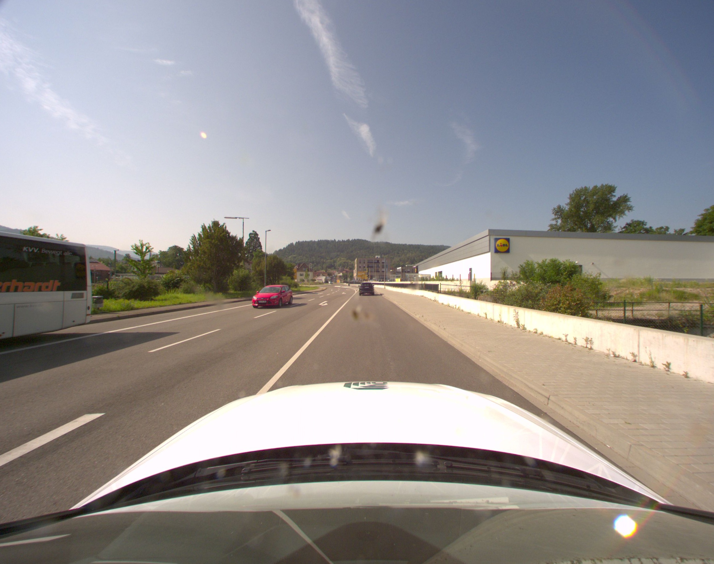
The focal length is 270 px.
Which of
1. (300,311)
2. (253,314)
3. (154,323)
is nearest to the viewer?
(154,323)

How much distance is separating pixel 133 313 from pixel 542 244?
4206cm

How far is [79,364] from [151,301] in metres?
15.1

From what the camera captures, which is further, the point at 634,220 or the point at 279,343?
the point at 634,220

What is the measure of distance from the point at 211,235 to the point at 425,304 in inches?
851

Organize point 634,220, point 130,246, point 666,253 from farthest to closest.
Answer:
point 634,220 > point 666,253 > point 130,246

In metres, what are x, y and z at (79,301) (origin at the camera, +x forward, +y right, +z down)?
(8.54, -9.02, 0.65)

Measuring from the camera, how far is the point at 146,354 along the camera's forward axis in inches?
239

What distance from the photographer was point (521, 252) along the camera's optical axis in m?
35.5

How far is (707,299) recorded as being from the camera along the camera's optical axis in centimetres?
1462

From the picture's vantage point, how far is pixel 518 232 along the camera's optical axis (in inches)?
1396

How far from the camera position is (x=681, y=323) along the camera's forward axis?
1411cm

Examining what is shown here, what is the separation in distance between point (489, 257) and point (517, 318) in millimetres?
31081

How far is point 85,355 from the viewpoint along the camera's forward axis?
607cm

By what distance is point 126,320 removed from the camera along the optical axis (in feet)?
40.0

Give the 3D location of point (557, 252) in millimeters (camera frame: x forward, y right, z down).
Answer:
(35203, 25736, -3561)

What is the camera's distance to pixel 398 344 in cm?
680

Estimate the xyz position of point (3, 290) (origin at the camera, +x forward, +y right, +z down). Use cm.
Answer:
(672, -902, 26)

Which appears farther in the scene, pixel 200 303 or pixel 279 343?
pixel 200 303

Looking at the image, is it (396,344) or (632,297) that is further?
(632,297)

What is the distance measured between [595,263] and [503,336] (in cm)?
3881

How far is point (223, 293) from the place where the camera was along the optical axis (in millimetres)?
29650

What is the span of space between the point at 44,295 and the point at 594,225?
9808 centimetres
